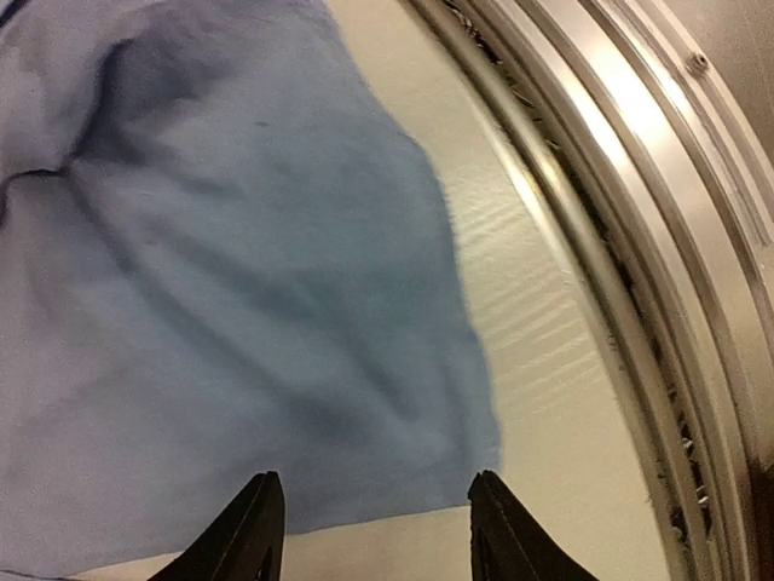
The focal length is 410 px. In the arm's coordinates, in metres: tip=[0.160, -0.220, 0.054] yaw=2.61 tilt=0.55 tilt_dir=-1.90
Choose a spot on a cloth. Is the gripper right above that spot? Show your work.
Cloth: at (232, 305)
Where the gripper would land: (392, 442)
Offset right in the image ~ -0.059 m
Offset up in the image ~ 0.050 m
Image right, in the arm's axes = (cos(yaw), sin(yaw)) = (cos(2.61), sin(2.61)) = (-0.862, 0.507)
Image up, in the arm's axes = (-sin(yaw), cos(yaw)) = (-0.507, -0.862)
Move = offset right * image right + offset up * image up = -0.059 * (-0.862, 0.507) + 0.050 * (-0.507, -0.862) = (0.026, -0.073) m
Target = tip + move = (0.160, -0.220) + (0.026, -0.073) = (0.186, -0.293) m
Distance to move = sqrt(0.026**2 + (-0.073)**2) = 0.077 m
Lined up (within 0.02 m)? 0.077 >= 0.02, so no
